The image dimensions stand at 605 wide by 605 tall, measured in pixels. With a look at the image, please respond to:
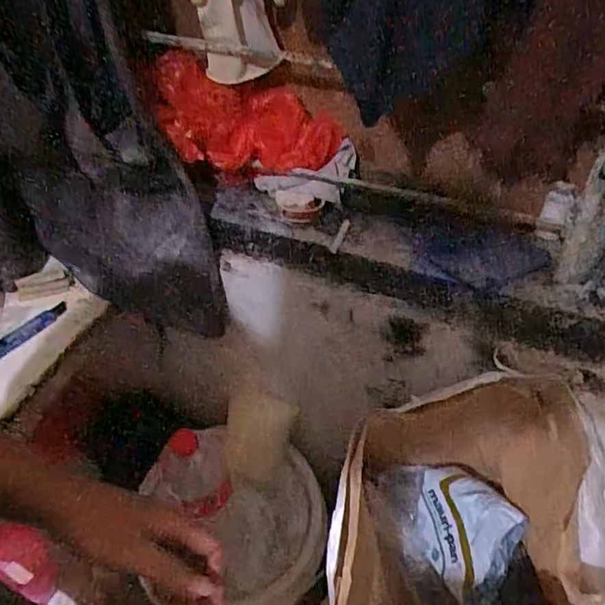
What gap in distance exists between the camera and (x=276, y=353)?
79.1 centimetres

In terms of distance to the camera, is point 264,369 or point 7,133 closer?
point 7,133

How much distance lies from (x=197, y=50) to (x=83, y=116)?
0.480 ft

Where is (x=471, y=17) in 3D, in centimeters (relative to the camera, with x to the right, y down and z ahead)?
(10.3, -17.4, 33.3)

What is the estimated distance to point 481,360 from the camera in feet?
2.181

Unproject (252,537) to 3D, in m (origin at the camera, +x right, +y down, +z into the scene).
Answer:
(-0.085, 0.403, 0.931)

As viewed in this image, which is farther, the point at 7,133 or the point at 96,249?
the point at 96,249

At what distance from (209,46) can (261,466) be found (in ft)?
2.125

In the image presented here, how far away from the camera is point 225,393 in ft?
2.861

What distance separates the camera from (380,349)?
0.719 meters

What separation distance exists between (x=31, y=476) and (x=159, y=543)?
10.4cm

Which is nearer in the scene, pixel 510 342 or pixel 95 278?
pixel 510 342

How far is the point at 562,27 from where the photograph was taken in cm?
41.2

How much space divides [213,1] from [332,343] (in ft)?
1.418

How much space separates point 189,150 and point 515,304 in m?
0.423

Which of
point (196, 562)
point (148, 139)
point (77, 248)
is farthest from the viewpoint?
point (77, 248)

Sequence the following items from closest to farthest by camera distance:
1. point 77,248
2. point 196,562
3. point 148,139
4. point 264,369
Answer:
1. point 196,562
2. point 148,139
3. point 77,248
4. point 264,369

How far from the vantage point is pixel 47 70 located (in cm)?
58.6

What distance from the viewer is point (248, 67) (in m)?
0.601

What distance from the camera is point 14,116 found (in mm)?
630

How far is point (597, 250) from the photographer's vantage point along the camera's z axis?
559 mm

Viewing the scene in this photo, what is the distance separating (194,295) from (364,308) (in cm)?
24.5

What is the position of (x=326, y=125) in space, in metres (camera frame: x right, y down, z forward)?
(0.028, -0.213, 0.655)
